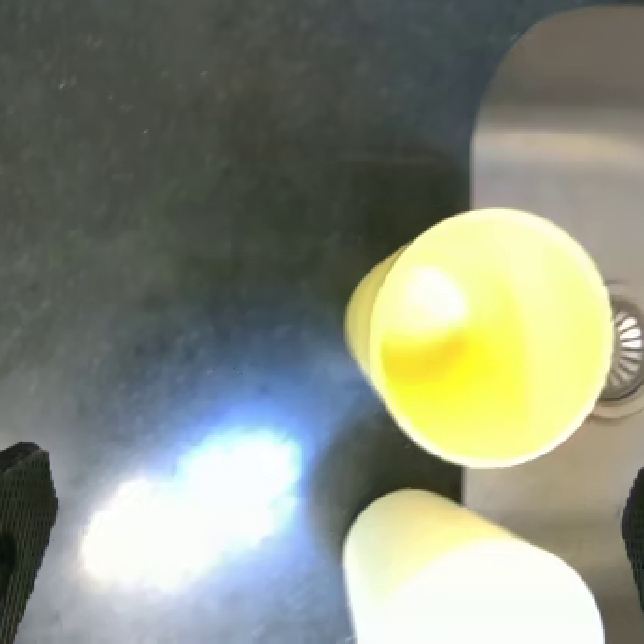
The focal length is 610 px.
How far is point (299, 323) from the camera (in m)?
0.26
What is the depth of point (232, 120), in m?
0.25
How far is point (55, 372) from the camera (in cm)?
23.8
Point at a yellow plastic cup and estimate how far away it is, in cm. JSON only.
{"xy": [480, 308], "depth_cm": 24.3}
